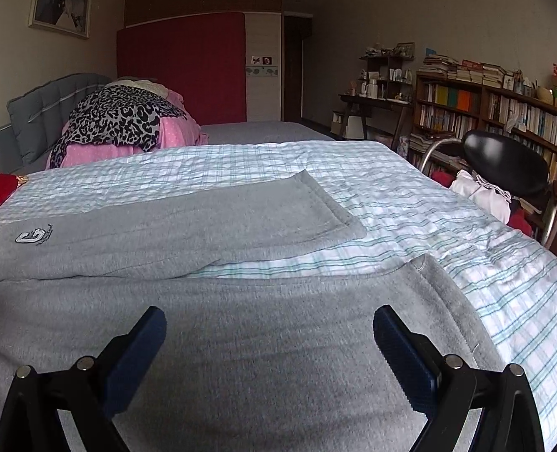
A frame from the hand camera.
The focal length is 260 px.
I'd like to know which is nearer the camera: the surface at (100,219) or the small desk at pixel (375,105). Use a full sentence. Between the surface at (100,219) and the small desk at pixel (375,105), the one closer to the camera is the surface at (100,219).
What is the true 3D distance from the small desk at pixel (375,105) to the surface at (100,219)? Round it. Use a full sentence. Between the small desk at pixel (375,105) and the surface at (100,219), the distance is 2.98 metres.
Which is at a greater distance from the camera, the surface at (93,216) or the large red panel at pixel (183,73)? Use a full sentence. From the camera's viewpoint, the farther of the surface at (93,216) and the large red panel at pixel (183,73) is the large red panel at pixel (183,73).
Is it the case that the surface at (263,272) is closer to the camera than the surface at (185,326)? nope
how far apart the large red panel at pixel (183,73) and the surface at (93,216)
Round it. Use a full sentence. The vector from the large red panel at pixel (183,73) to the surface at (93,216) has a length of 3.36 metres.
